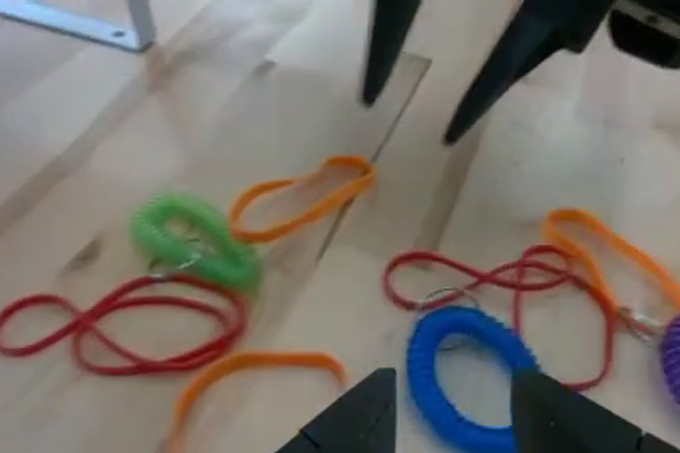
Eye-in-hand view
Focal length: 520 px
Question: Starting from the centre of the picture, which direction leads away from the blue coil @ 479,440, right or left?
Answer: left

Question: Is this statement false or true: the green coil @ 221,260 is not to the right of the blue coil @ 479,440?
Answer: true

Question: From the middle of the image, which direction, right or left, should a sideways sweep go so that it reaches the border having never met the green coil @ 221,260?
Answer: right

